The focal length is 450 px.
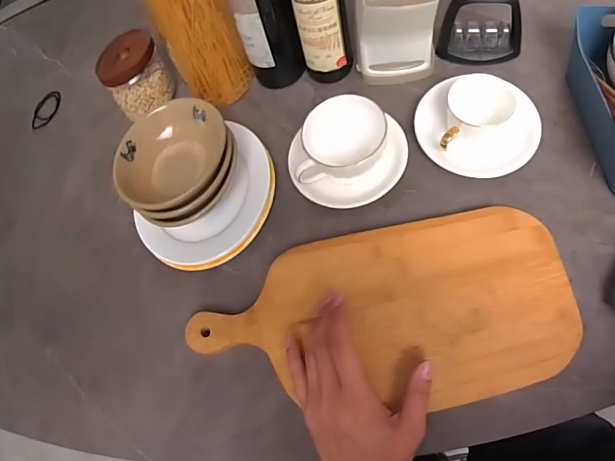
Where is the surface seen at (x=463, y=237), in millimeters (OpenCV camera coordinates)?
(150, 8, 418)

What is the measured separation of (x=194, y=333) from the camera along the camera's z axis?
452mm

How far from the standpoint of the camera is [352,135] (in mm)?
450

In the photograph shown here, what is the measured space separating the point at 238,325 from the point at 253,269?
62 mm

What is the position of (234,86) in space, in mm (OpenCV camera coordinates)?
(-105, -180, 574)

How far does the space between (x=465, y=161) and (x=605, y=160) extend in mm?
162

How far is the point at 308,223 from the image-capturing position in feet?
1.60

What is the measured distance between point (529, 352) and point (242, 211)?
0.32 m

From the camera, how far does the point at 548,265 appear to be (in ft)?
1.27

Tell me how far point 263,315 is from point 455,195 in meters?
0.23

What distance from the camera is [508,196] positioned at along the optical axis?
43.8cm

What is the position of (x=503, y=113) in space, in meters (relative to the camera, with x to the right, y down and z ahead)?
(0.203, -0.123, 0.427)

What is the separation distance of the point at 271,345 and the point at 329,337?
85 millimetres

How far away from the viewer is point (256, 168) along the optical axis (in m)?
0.50

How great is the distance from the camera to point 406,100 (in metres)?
0.51

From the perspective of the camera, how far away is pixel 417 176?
0.47 meters

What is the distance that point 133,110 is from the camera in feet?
1.88
